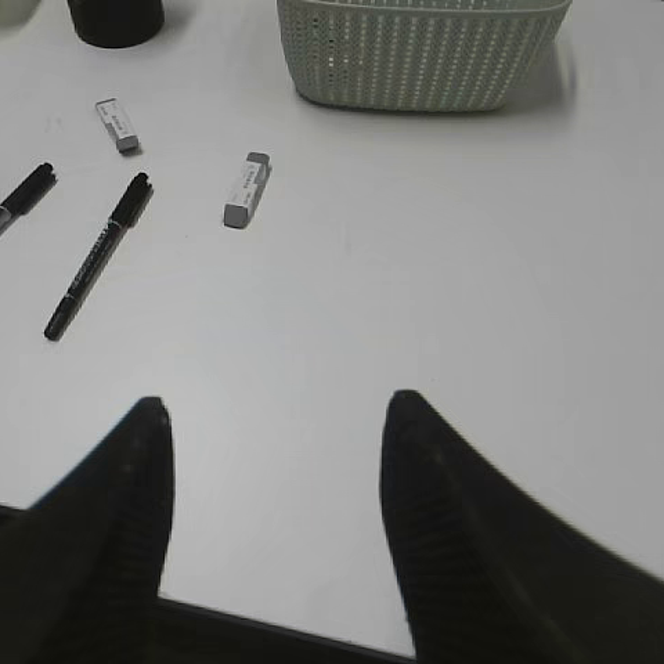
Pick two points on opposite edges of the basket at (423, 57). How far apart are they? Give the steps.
Real size ≈ 18.0 cm
Edge pixels: (284, 56), (538, 56)
Apparent size = 538 − 284 = 254 px
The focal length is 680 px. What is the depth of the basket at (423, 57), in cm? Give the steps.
Distance from the camera = focal length × real size ÷ apparent size = 680 × 18.0 ÷ 254 = 48.2 cm
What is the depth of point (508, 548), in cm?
7.4
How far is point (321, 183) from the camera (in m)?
0.480
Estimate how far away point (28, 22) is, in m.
0.591
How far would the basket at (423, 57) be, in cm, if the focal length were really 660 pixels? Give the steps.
Distance from the camera = focal length × real size ÷ apparent size = 660 × 18.0 ÷ 254 = 46.8 cm
